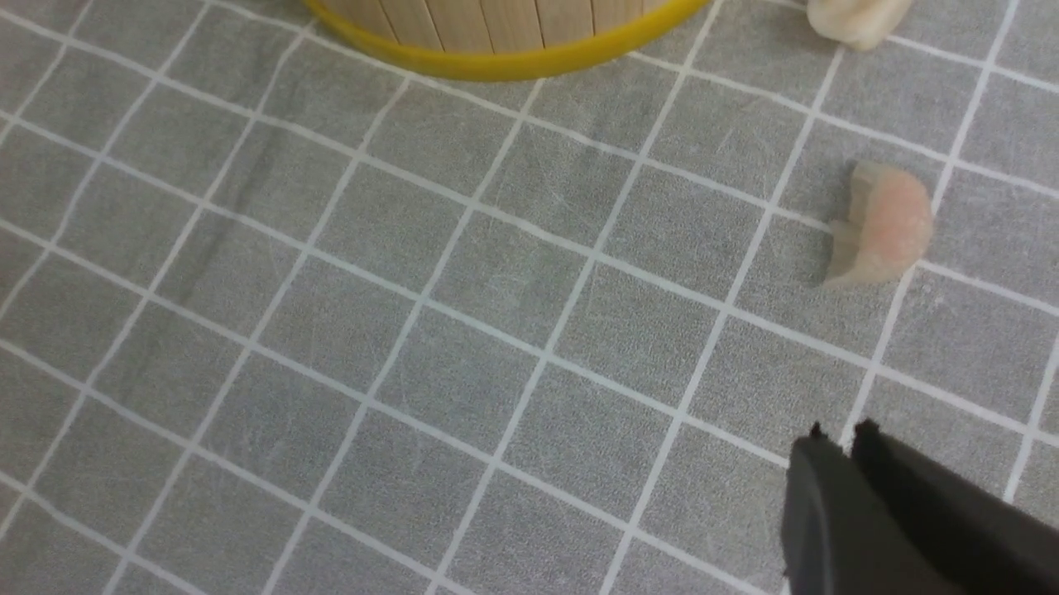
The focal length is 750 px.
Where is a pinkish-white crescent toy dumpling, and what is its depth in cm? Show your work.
Pixel: (884, 234)
Endpoints: (875, 283), (888, 166)
Apparent size = √((888 - 875)² + (283 - 166)²) = 118 px
Physical size ≈ 3.9 cm
Depth = focal length · physical size / apparent size = 750 · 3.9 / 118 = 24.8 cm
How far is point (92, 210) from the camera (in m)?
0.295
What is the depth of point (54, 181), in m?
0.301
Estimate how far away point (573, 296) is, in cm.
26.1
